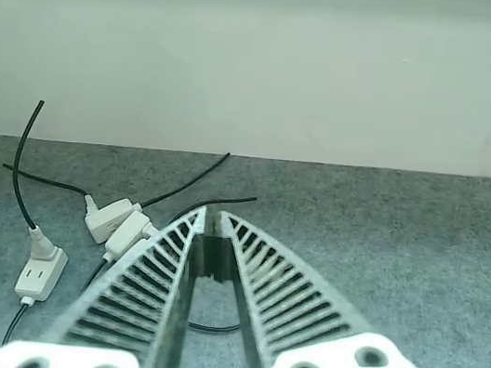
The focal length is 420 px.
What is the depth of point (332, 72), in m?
0.424
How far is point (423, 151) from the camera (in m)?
0.483
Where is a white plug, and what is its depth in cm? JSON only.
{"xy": [102, 221], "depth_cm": 43.2}
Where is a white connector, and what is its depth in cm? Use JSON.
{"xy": [42, 270], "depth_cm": 40.6}
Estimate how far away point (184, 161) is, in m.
0.523
